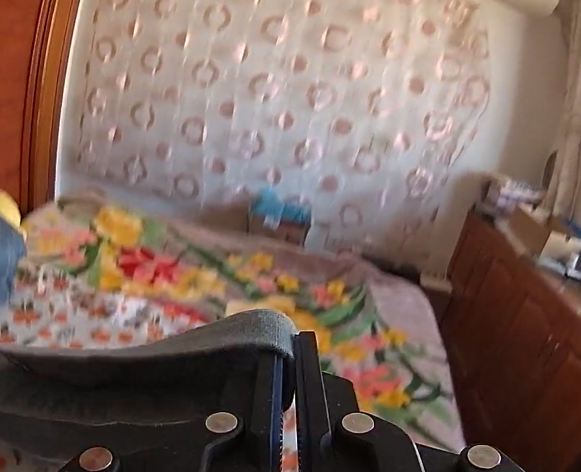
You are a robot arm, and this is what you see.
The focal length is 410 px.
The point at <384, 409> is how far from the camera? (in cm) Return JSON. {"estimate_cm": 87}
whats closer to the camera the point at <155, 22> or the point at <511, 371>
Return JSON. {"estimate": "point at <511, 371>"}
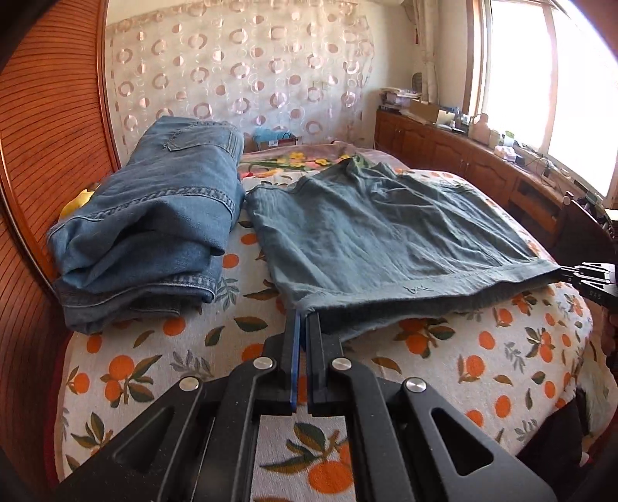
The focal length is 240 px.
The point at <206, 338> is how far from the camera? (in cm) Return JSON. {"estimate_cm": 17}
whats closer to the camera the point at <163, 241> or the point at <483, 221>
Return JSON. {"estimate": "point at <163, 241>"}
